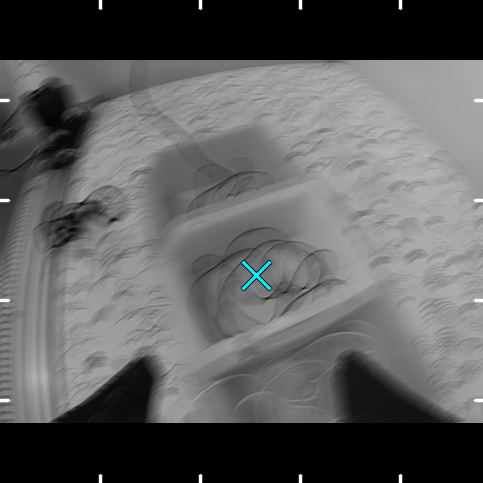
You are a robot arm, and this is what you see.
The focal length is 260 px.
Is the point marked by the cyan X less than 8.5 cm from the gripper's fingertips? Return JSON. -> {"result": false}
